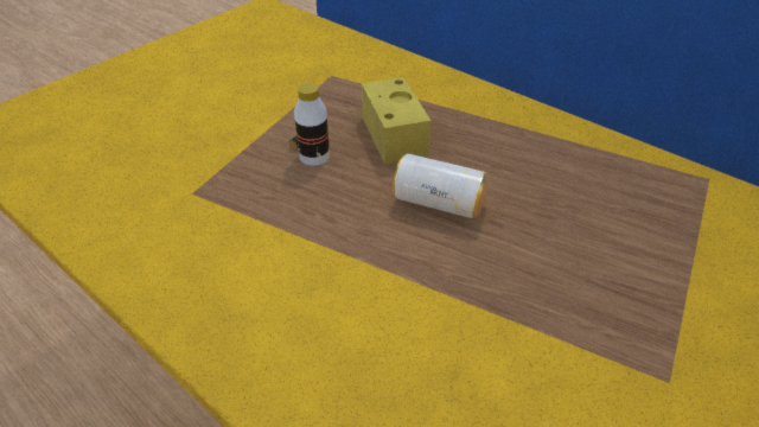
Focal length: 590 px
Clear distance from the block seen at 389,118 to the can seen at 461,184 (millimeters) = 49
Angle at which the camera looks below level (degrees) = 42
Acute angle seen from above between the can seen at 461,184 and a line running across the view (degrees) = 22
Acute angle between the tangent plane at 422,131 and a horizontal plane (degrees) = 90
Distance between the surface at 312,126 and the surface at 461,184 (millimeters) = 241
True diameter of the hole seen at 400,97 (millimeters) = 36
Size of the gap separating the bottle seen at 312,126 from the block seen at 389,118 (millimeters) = 76
